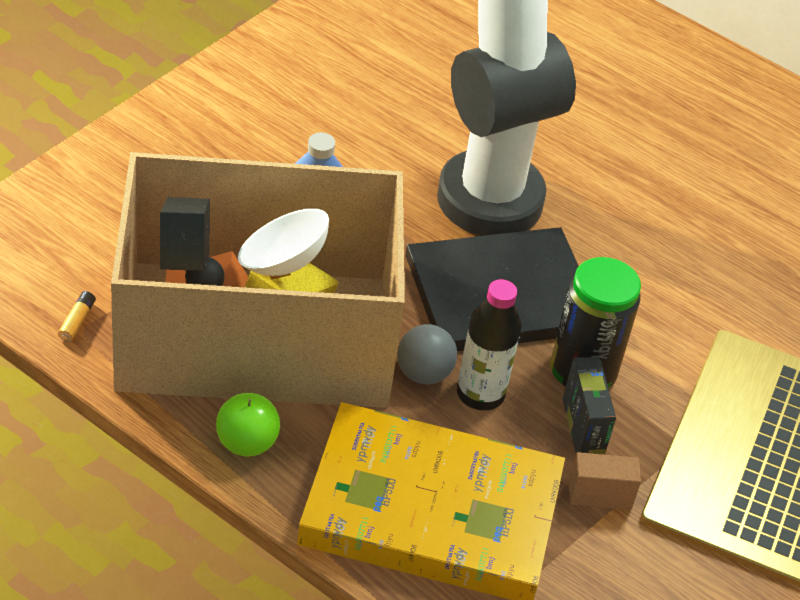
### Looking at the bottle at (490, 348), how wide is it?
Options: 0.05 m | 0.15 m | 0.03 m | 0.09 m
0.05 m

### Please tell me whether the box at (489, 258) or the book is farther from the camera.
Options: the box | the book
the box

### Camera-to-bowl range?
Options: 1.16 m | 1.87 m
1.87 m

